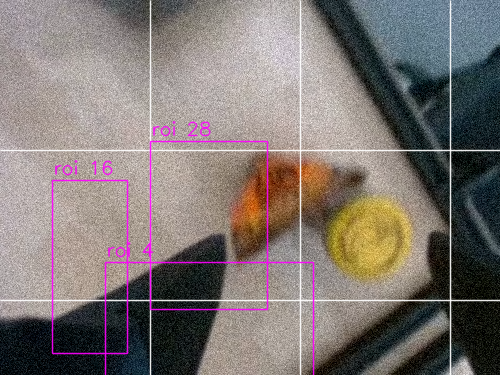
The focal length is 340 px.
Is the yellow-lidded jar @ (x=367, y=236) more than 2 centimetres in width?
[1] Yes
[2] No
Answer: [1] Yes
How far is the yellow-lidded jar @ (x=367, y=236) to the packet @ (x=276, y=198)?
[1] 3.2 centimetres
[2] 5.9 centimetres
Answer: [2] 5.9 centimetres
